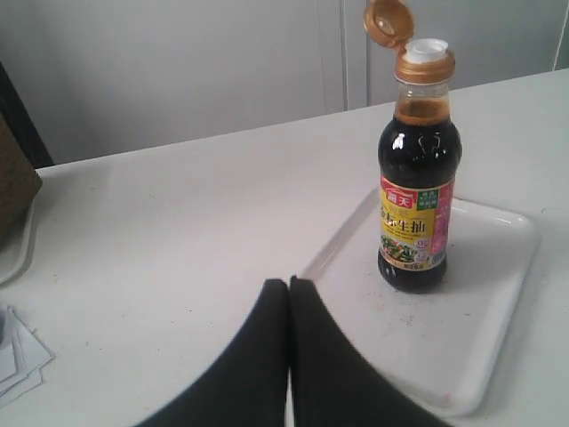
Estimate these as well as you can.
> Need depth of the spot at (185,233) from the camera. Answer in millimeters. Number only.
562
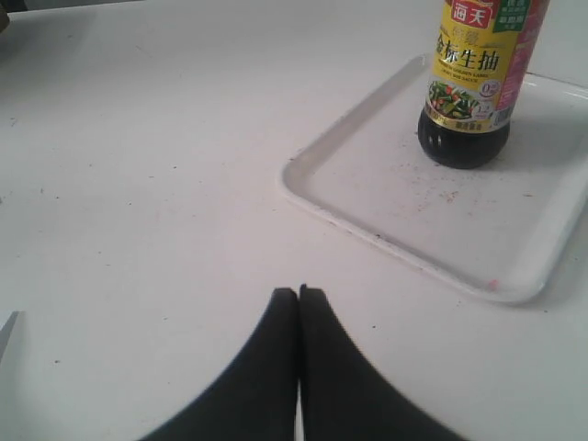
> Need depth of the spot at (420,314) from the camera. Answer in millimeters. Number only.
263
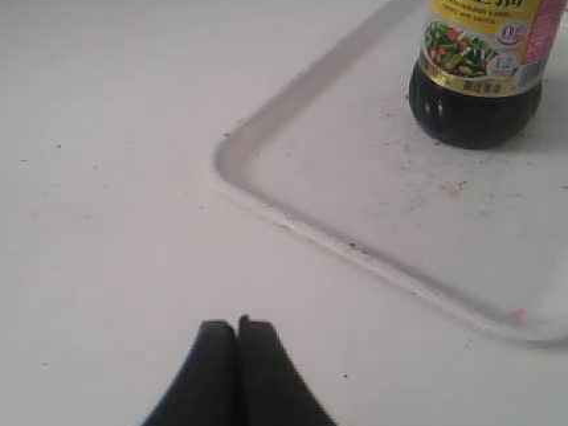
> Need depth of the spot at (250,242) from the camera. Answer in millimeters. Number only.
313
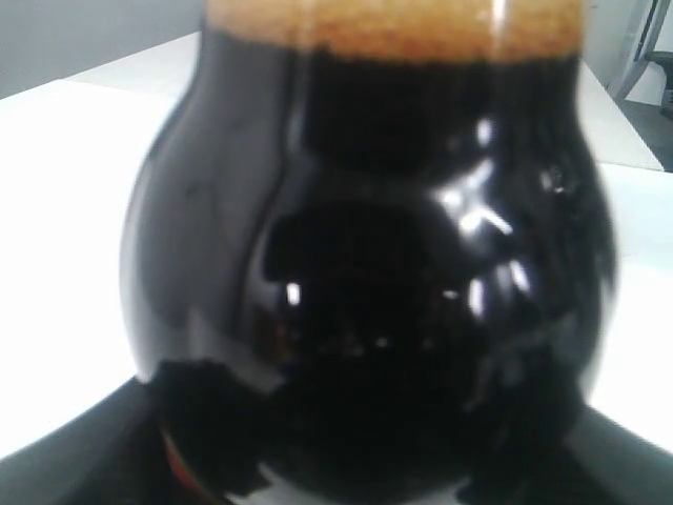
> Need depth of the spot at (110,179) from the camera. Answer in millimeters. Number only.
415
